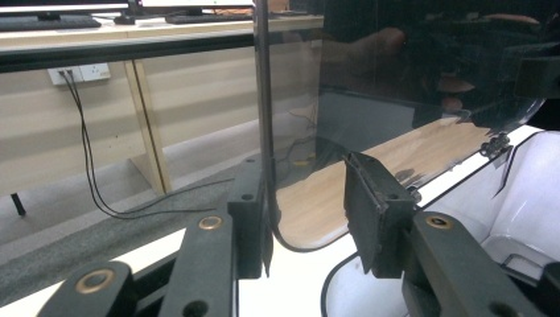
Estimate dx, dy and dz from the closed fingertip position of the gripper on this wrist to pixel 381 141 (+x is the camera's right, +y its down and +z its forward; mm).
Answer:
(39, -16, 24)

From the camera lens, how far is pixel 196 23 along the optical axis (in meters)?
1.26

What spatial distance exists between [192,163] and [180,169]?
3.30 inches

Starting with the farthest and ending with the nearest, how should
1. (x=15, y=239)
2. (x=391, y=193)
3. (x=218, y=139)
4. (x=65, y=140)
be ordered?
(x=218, y=139), (x=15, y=239), (x=65, y=140), (x=391, y=193)

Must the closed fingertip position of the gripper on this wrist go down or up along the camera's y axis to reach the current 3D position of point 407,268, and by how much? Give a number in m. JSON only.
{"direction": "down", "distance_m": 0.020}

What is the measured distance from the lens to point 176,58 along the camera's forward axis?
1.18 m

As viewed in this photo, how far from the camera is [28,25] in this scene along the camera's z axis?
1.04 metres

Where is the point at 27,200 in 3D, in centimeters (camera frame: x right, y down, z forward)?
(-118.1, 19.2, 132.5)

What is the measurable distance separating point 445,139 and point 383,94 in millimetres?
68

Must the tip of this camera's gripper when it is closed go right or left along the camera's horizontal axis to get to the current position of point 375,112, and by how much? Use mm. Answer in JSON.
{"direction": "right", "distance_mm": 33}

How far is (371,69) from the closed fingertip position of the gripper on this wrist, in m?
0.05

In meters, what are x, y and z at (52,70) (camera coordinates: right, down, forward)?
(-0.729, -0.282, 0.907)

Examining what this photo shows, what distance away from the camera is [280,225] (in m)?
0.10

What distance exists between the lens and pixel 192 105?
130.3 centimetres

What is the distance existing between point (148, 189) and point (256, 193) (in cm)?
148.9

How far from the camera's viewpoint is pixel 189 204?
4.377 ft

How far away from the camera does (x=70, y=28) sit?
1.07m

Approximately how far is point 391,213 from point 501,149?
0.15 metres

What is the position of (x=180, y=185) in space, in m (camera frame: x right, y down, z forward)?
(-0.509, 0.135, 1.454)

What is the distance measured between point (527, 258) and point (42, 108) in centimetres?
124.3

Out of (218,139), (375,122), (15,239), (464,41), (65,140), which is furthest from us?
(218,139)

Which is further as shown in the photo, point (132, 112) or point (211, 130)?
point (211, 130)

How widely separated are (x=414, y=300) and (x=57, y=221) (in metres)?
1.53

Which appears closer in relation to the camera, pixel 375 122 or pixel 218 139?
pixel 375 122

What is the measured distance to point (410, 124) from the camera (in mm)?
149

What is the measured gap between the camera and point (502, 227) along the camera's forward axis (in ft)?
0.79
